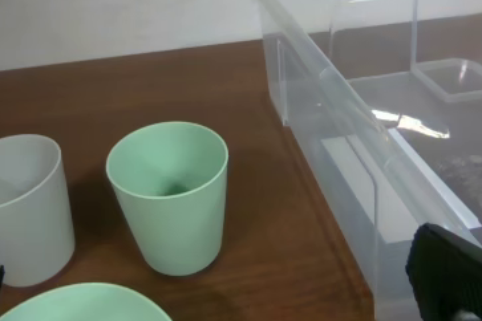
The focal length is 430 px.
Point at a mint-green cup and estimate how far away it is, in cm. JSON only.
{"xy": [167, 161], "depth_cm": 31.5}
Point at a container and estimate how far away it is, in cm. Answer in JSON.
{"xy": [448, 51], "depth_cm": 45.8}
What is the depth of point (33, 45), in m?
0.614
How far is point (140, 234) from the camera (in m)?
0.269
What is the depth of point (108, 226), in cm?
33.9
